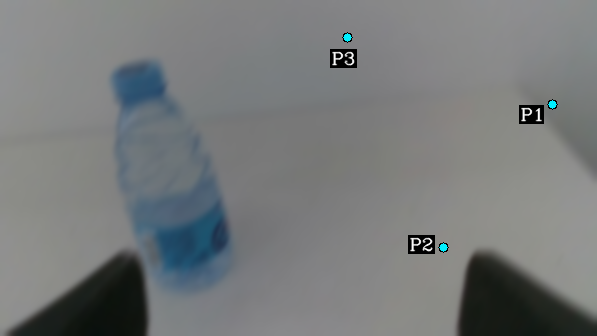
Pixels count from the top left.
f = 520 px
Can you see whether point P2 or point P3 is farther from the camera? point P3
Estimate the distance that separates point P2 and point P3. 29.2 centimetres
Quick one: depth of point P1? 63.8 centimetres
